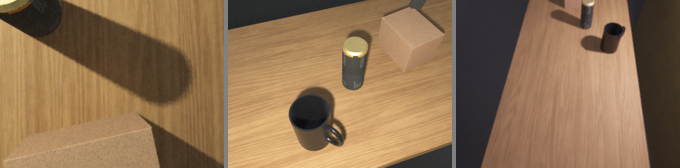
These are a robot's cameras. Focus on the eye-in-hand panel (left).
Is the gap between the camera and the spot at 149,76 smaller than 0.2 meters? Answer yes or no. No
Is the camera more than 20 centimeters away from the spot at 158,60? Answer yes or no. Yes
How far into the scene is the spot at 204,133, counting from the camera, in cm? Roughly 32.2 centimeters
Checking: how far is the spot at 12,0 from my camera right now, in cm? Roughly 17.1 centimeters
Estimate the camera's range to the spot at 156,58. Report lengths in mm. Roughly 314 millimeters
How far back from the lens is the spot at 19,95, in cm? Roughly 30.5 centimeters
